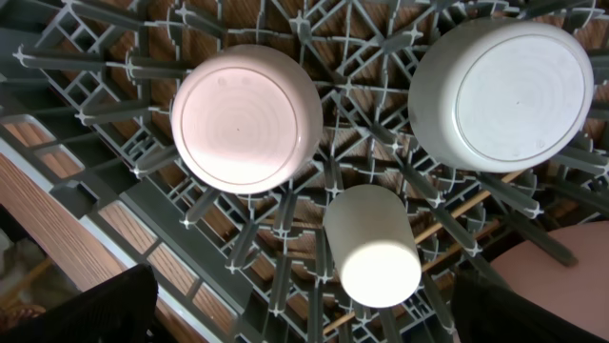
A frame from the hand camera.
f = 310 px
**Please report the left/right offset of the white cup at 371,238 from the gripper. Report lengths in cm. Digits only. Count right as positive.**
+4.6

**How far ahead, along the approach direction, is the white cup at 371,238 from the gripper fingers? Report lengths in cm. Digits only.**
9.9

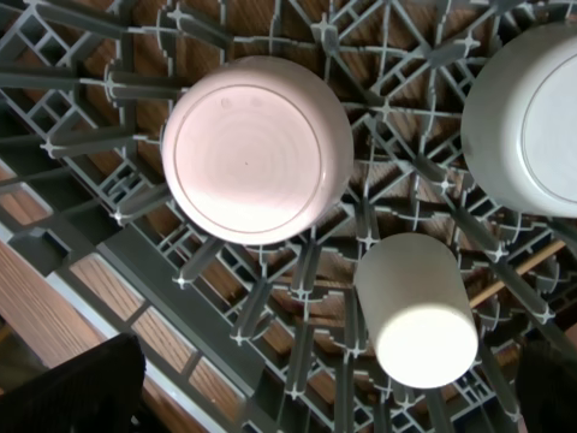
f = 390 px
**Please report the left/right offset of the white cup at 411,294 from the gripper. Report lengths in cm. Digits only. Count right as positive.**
+4.5

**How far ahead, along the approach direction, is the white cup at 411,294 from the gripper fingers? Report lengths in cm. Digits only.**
10.5

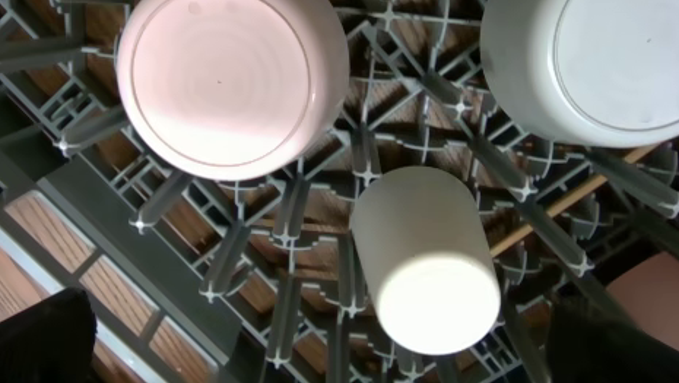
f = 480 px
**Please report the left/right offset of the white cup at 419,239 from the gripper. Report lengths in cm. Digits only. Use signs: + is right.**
+4.5

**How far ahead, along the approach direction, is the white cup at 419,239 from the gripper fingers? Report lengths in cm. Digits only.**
10.5

